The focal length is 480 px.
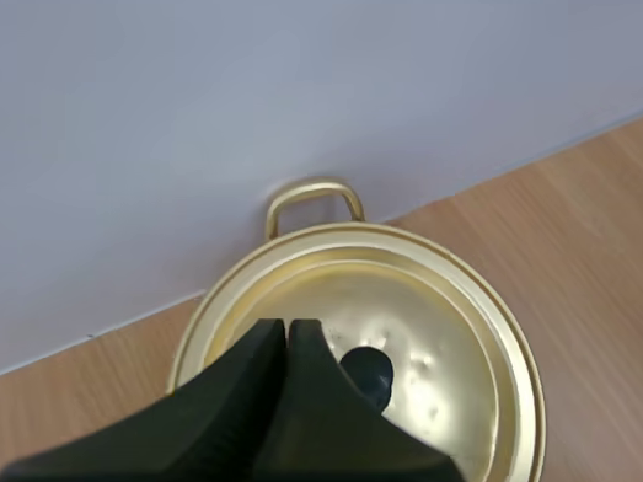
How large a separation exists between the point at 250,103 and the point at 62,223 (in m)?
0.092

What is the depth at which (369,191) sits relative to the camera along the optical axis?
0.298 meters

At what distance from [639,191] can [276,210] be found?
30.4 centimetres

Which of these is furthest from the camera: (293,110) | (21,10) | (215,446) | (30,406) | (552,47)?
(30,406)

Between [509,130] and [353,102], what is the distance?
151 mm

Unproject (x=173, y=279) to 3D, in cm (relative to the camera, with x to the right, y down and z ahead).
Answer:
(-8.6, 2.2, 28.4)

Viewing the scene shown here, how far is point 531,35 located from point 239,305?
20.0 centimetres

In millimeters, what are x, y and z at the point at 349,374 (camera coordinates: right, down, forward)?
(12, 54, 198)

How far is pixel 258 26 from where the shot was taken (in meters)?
0.157

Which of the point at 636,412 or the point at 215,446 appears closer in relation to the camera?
the point at 215,446

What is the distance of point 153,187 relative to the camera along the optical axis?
0.206 meters

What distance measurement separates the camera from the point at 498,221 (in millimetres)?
351

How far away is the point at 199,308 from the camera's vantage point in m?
0.236

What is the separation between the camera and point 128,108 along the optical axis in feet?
0.538

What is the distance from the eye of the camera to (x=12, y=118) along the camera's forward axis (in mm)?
148

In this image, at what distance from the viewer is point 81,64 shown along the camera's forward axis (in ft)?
0.467

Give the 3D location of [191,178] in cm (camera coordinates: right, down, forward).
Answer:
(-5.7, -2.7, 21.2)

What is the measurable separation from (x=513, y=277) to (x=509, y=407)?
0.426ft

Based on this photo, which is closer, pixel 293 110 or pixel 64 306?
pixel 293 110

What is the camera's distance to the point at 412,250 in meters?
0.253

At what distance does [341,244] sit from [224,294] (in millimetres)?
65

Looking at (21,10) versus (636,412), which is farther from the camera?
(636,412)

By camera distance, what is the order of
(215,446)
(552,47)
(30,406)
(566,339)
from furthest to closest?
(566,339), (30,406), (552,47), (215,446)
